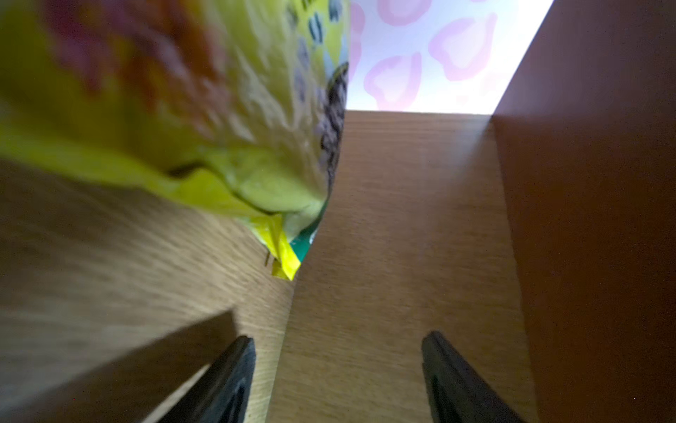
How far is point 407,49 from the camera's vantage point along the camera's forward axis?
26.7 cm

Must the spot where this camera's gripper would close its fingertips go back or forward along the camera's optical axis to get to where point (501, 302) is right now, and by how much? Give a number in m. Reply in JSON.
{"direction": "forward", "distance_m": 0.051}

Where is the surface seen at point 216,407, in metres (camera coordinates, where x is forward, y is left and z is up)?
(0.066, 0.033, -0.050)

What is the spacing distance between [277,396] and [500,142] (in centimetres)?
23.5

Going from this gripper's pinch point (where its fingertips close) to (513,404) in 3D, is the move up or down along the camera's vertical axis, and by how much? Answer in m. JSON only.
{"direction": "down", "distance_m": 0.043}

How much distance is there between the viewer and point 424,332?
14.2 cm

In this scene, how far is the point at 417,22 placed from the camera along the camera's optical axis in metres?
0.254

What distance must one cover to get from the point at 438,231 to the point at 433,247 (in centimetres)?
1.2

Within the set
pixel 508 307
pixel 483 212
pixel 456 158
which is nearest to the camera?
pixel 508 307

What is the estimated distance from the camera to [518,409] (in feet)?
0.404

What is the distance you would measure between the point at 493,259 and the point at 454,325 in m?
0.050

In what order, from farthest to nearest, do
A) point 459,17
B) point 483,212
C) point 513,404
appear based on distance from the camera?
point 459,17, point 483,212, point 513,404

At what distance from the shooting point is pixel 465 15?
24.3 centimetres

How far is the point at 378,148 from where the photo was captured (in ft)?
0.685

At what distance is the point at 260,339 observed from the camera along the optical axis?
0.118 metres

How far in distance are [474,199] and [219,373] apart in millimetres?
184

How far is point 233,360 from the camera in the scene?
0.257 ft

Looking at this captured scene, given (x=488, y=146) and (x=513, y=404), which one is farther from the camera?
(x=488, y=146)

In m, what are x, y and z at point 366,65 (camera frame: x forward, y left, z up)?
(0.285, -0.037, 0.165)

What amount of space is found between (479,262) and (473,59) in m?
0.220

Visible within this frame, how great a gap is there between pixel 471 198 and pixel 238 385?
18.0 centimetres

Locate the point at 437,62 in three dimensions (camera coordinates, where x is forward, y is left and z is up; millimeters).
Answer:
(268, -115, 158)

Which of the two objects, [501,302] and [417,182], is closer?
[501,302]

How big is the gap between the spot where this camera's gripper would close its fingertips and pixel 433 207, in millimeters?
124

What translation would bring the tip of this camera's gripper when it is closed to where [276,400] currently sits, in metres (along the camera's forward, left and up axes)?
(0.041, 0.035, -0.050)

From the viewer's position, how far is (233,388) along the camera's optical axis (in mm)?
77

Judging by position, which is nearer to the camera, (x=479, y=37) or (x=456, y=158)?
(x=456, y=158)
